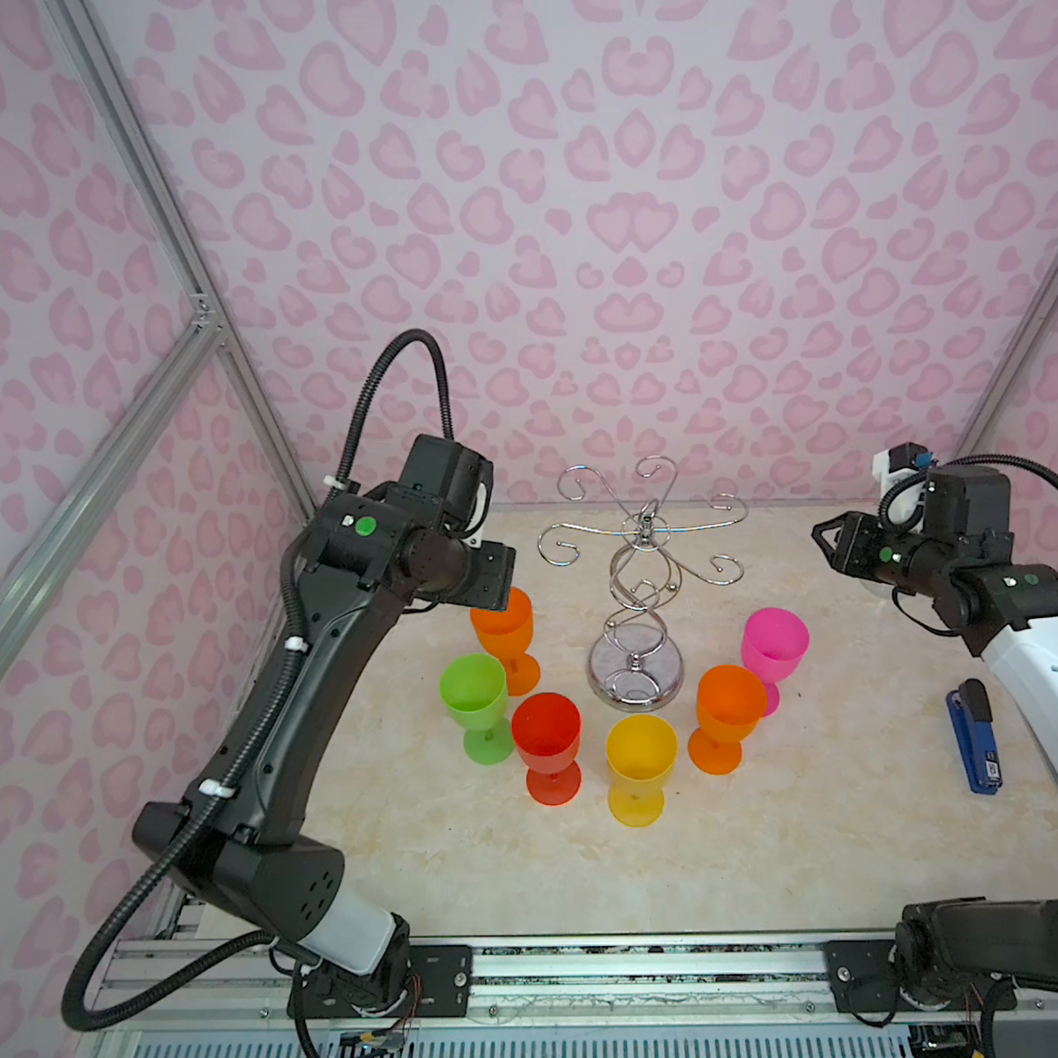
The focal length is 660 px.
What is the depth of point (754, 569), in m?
1.137
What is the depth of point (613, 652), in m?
0.979
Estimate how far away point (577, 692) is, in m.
0.990
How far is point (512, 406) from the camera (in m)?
1.101
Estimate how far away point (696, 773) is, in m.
0.906
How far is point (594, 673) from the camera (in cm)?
98.5
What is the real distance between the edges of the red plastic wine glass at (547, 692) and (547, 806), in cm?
19.3
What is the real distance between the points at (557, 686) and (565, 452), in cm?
42.2
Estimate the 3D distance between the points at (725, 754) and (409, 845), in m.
0.438
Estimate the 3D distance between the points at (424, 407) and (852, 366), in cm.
69.8
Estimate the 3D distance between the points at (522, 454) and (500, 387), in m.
0.140
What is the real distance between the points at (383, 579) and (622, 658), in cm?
57.6
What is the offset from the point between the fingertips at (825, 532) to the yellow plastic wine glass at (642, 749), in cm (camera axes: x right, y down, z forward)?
-21.6, 26.6, 2.9
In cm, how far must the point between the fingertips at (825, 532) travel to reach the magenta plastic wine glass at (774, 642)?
18.5
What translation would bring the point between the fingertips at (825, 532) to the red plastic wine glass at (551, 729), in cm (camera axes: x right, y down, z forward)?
-32.7, 23.6, 1.0
